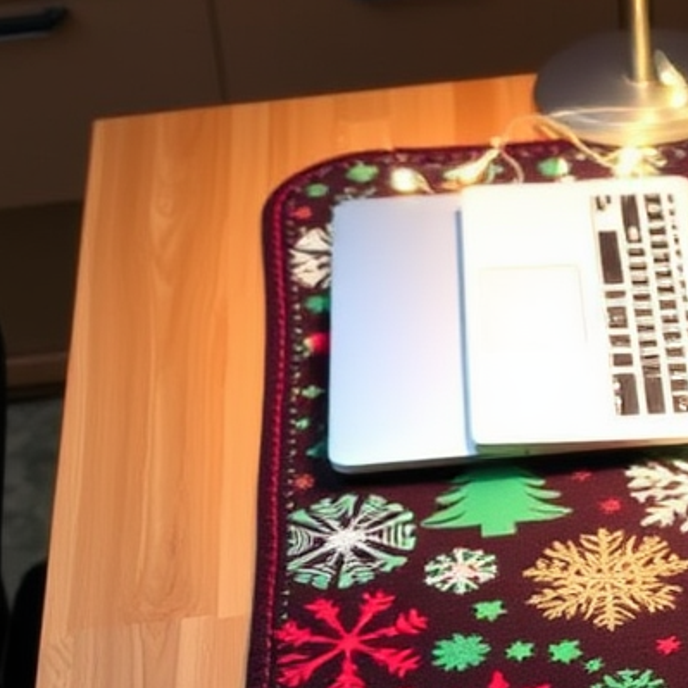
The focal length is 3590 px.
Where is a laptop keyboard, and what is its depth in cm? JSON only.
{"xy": [650, 306], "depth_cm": 233.4}
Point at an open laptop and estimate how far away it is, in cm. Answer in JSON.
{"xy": [519, 325], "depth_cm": 231.7}
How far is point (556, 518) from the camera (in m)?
2.227
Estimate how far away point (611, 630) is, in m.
2.154
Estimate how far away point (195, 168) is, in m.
2.506
